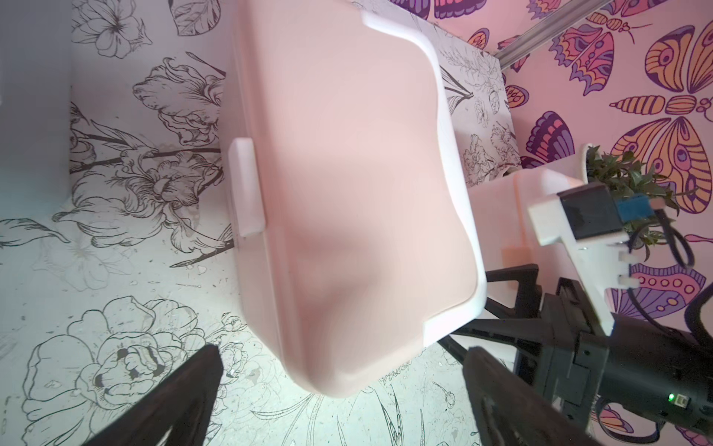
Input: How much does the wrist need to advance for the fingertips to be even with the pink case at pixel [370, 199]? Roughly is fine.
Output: 6 centimeters
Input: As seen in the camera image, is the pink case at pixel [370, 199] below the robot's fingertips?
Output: no
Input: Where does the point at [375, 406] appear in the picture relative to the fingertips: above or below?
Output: below
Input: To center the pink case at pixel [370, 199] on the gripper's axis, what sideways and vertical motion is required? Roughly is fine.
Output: right 1 centimeter / up 4 centimeters
